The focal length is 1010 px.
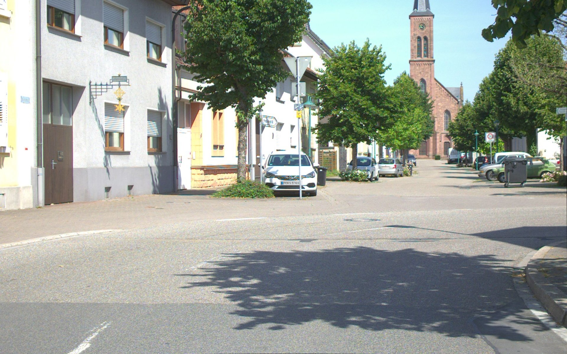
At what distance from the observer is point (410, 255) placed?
14524 millimetres

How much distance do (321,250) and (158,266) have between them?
290 cm

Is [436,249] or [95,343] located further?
[436,249]

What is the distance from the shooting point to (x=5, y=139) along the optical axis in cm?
2236

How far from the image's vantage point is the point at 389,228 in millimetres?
19252

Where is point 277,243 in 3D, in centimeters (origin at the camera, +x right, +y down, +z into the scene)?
(-7, 114, 1655)

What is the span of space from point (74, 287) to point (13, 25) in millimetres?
13313

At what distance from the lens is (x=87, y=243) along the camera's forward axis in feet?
54.0

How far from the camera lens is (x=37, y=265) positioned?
44.1ft

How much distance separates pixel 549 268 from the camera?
1206cm

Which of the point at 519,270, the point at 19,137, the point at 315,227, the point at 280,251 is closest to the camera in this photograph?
the point at 519,270

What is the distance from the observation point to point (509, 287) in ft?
37.1

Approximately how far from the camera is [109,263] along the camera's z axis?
13682 mm

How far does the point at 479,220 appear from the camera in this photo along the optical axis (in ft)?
69.3

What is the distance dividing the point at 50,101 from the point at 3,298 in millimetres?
14592

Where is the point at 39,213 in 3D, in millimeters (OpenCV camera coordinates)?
(-5395, 890, 22499)

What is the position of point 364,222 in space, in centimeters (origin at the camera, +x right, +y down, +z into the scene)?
(170, 100, 2075)

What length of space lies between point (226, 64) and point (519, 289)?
20607 mm

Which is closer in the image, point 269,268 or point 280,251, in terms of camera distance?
point 269,268

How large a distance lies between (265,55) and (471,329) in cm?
2242

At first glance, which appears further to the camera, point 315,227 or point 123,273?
point 315,227

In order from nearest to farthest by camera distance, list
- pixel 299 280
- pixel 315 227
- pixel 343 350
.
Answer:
pixel 343 350, pixel 299 280, pixel 315 227

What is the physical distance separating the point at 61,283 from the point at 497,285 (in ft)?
16.4
